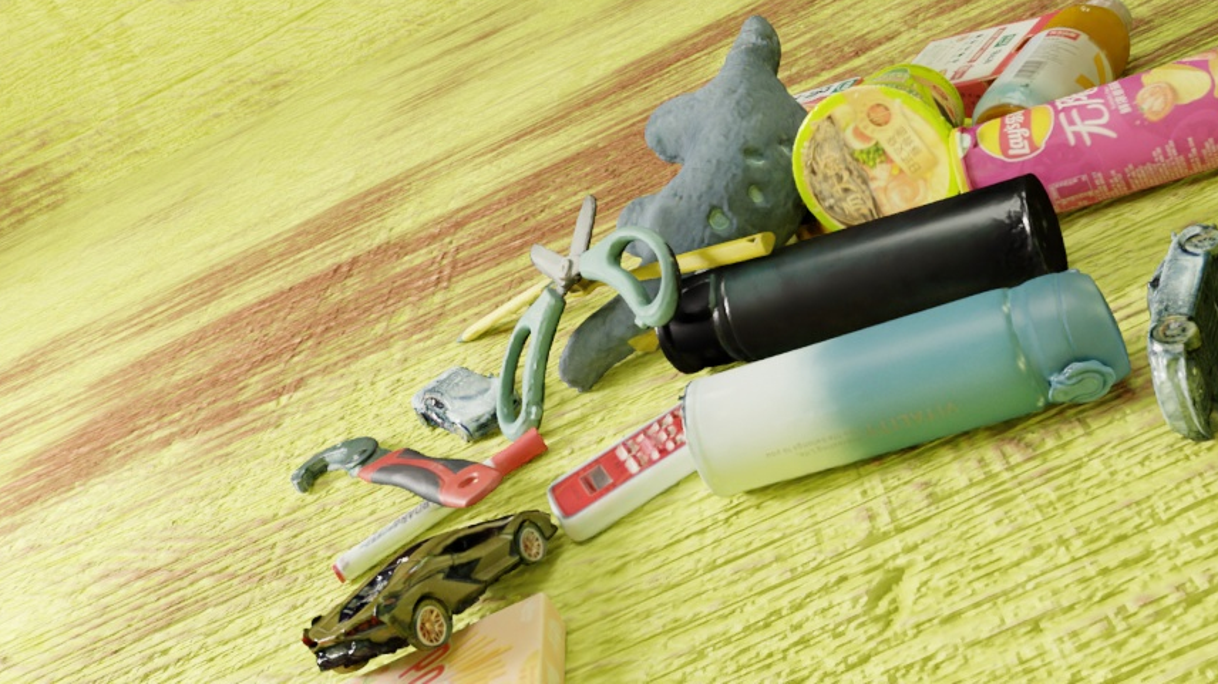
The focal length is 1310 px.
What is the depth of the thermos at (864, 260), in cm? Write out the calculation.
Edge pixels: (659, 338), (1058, 218)
Actual size across the view ~ 24.9 cm
Size in pixels = sqrt((1058 - 659)**2 + (338 - 218)**2) = 417 px
Depth = focal length * actual size / size in pixels = 1310 * 24.9 / 417 = 78.2 cm
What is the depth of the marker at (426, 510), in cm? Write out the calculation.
Edge pixels: (335, 574), (541, 436)
Actual size across the view ~ 15.3 cm
Size in pixels = sqrt((541 - 335)**2 + (574 - 436)**2) = 248 px
Depth = focal length * actual size / size in pixels = 1310 * 15.3 / 248 = 80.8 cm
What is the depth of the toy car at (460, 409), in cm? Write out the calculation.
Edge pixels: (411, 403), (497, 403)
Actual size across the view ~ 6.0 cm
Size in pixels = 497 - 411 = 86 px
Depth = focal length * actual size / size in pixels = 1310 * 6.0 / 86 = 91.4 cm
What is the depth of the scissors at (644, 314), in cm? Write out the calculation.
Edge pixels: (496, 407), (677, 262)
Actual size across the view ~ 14.8 cm
Size in pixels = sqrt((677 - 496)**2 + (407 - 262)**2) = 232 px
Depth = focal length * actual size / size in pixels = 1310 * 14.8 / 232 = 83.6 cm
